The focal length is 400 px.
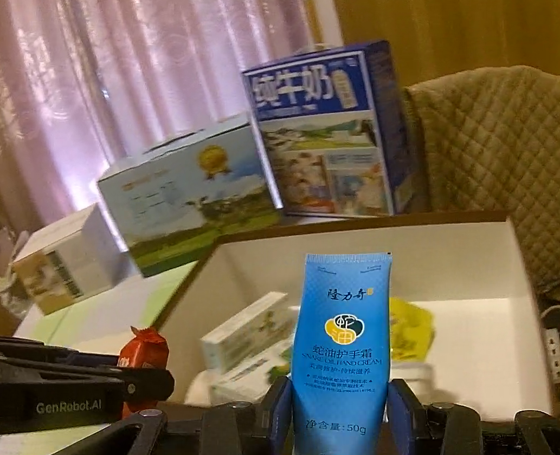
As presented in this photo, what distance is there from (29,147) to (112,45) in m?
0.609

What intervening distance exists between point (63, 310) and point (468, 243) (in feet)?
2.410

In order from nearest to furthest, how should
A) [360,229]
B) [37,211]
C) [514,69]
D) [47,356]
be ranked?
1. [47,356]
2. [360,229]
3. [514,69]
4. [37,211]

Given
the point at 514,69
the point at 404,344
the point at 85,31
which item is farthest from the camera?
the point at 85,31

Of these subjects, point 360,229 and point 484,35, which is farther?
point 484,35

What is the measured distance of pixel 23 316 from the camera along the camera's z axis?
1.182m

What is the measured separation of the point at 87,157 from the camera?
1.631 m

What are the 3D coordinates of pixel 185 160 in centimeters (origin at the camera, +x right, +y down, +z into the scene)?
(-15.4, -11.1, 64.1)

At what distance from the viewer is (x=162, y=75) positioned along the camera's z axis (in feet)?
4.913

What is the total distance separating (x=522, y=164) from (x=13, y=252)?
1547 millimetres

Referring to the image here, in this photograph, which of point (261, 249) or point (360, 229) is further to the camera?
point (261, 249)

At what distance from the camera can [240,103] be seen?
1.547 m

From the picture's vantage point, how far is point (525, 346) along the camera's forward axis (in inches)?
11.65

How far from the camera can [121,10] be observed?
136.7 centimetres

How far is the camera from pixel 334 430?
12.2 cm

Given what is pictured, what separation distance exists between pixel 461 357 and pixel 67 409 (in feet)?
1.197

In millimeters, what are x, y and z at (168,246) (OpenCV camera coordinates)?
(-199, 29, 705)

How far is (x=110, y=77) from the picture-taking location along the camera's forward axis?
1.474 metres

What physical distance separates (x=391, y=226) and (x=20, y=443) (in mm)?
591

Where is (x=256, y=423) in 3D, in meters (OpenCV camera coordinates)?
(-0.007, 0.050, 0.095)

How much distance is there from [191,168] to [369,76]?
0.309 metres

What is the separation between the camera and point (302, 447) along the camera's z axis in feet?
0.397
